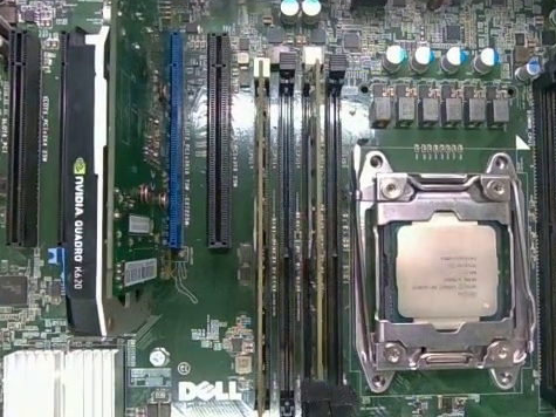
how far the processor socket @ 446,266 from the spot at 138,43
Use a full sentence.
The processor socket @ 446,266 and the spot at 138,43 sit about 14.4 cm from each other.
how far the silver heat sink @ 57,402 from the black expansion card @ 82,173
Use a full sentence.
The silver heat sink @ 57,402 and the black expansion card @ 82,173 sit about 10.7 cm from each other.
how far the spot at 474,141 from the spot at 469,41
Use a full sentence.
The spot at 474,141 and the spot at 469,41 sit about 4.5 cm from each other.
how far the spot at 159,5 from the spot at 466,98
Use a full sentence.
The spot at 159,5 and the spot at 466,98 sit about 13.3 cm from each other.
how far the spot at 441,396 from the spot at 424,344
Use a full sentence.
The spot at 441,396 and the spot at 424,344 sit about 2.6 cm from each other.
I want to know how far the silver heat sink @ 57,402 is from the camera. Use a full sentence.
The silver heat sink @ 57,402 has a depth from the camera of 18.4 cm.
